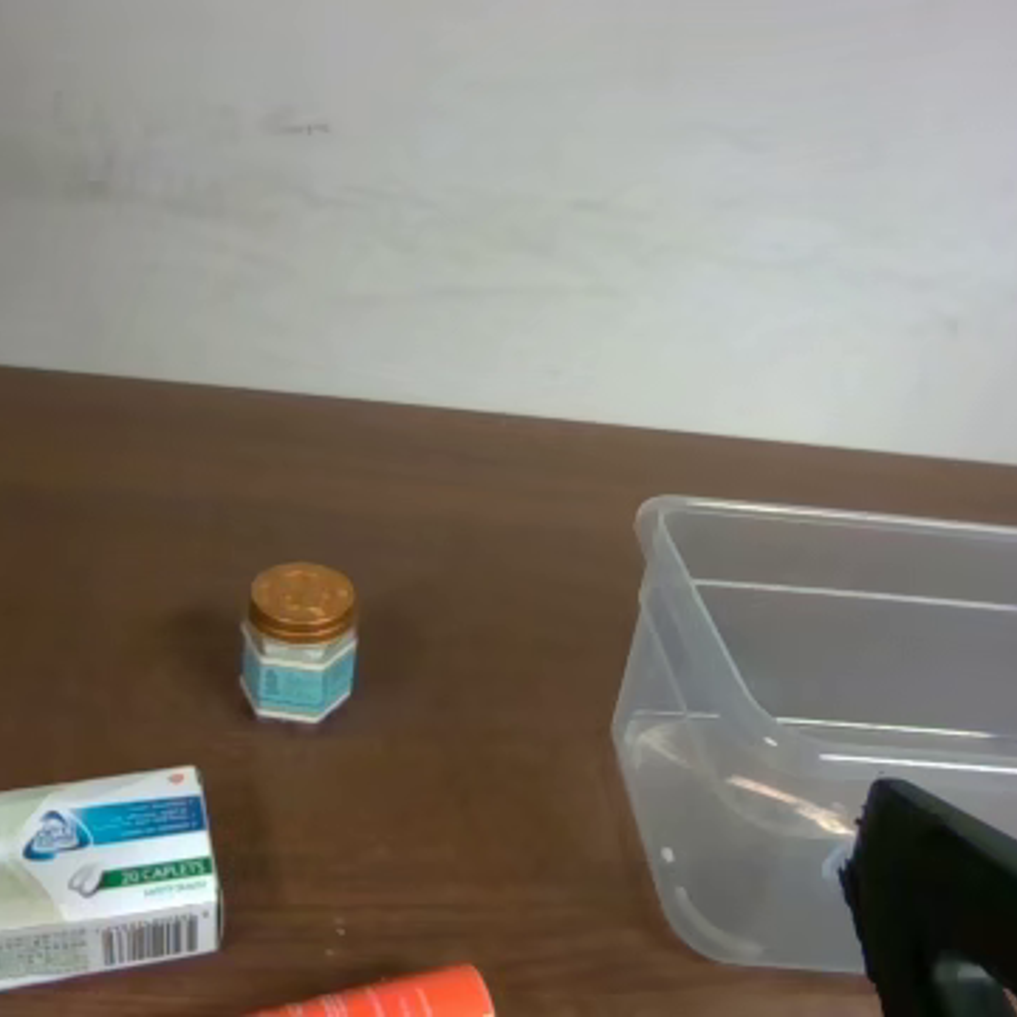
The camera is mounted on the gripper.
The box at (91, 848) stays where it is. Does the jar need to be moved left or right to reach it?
left
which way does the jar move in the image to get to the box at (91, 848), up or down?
down
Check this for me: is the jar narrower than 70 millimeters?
yes
